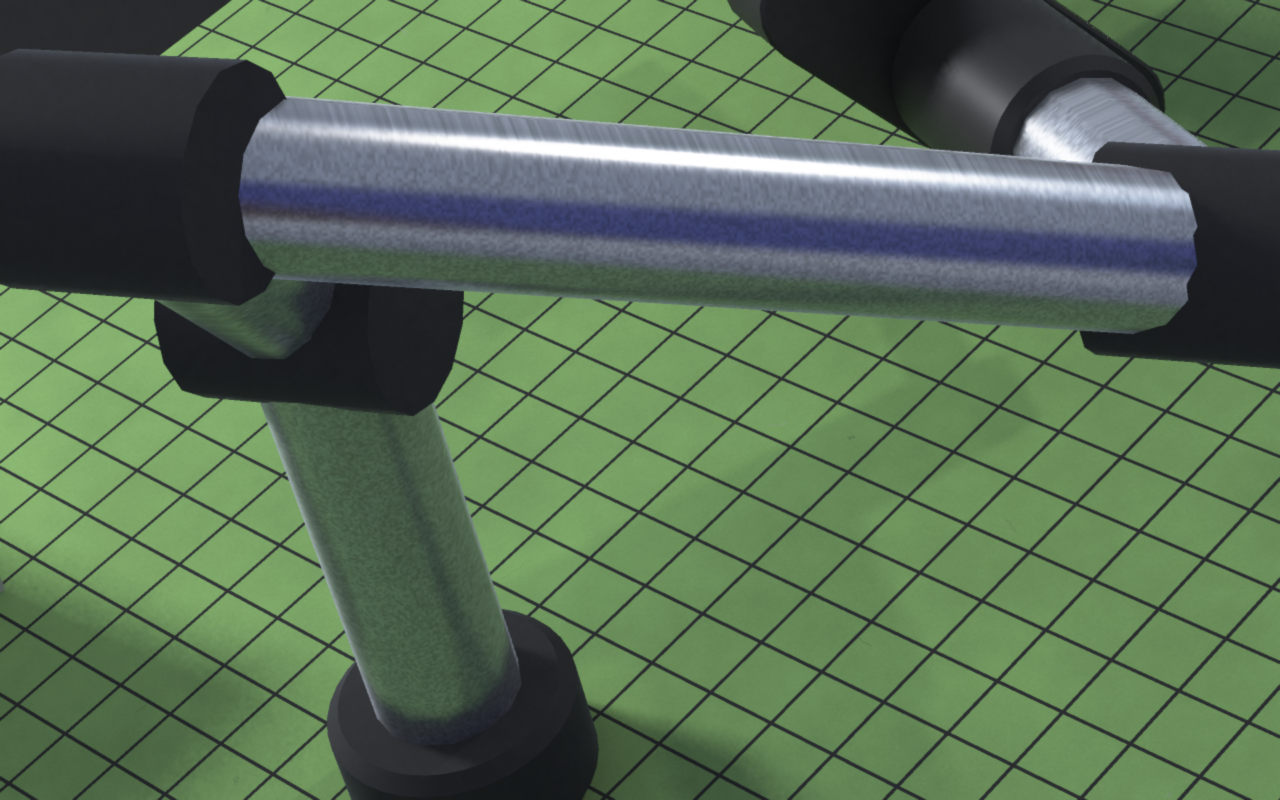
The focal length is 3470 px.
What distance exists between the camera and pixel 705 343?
105.5cm

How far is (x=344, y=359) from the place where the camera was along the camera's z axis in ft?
2.63

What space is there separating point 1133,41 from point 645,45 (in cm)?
16.7

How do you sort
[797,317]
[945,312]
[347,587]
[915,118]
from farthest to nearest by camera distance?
1. [797,317]
2. [915,118]
3. [347,587]
4. [945,312]

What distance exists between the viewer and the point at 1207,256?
81.1 cm

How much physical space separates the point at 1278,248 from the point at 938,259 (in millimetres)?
81

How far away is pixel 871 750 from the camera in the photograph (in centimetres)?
91.8

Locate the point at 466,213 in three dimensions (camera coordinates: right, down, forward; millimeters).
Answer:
(-38, -40, 751)

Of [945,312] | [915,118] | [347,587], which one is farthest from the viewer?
[915,118]

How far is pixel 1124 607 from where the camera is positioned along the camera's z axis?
0.94 meters

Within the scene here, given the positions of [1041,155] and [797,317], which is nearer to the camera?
[1041,155]

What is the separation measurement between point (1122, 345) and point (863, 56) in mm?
142

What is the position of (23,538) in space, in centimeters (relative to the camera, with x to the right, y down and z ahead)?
(-18.7, 4.2, 105.2)

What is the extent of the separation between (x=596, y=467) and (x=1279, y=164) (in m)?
0.27

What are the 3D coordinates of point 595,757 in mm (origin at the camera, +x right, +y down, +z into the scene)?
(-12, 95, 928)

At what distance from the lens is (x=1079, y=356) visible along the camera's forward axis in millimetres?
1016

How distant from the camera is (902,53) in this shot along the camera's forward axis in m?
0.93

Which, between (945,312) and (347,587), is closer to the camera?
(945,312)

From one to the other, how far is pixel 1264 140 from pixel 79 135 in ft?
1.54

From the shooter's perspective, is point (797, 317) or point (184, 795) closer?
point (184, 795)

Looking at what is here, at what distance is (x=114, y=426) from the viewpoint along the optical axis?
1083 mm

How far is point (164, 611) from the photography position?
3.330 feet

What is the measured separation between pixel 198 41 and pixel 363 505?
1.403ft
